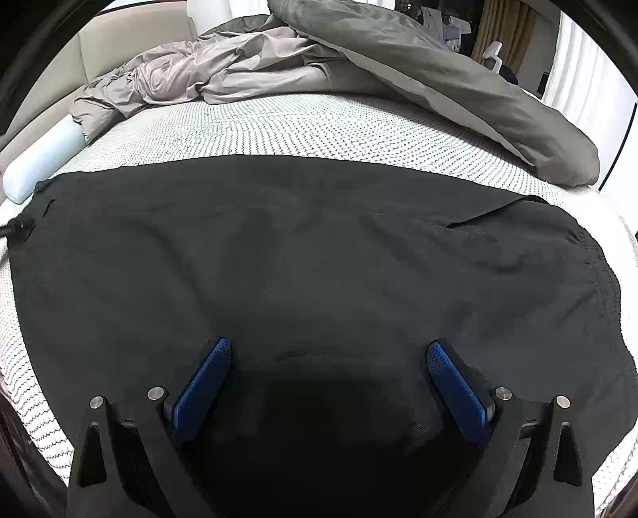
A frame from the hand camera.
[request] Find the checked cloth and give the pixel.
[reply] Not in view
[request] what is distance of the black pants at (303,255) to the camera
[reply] 143 millimetres
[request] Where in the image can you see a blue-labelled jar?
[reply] Blue-labelled jar not visible
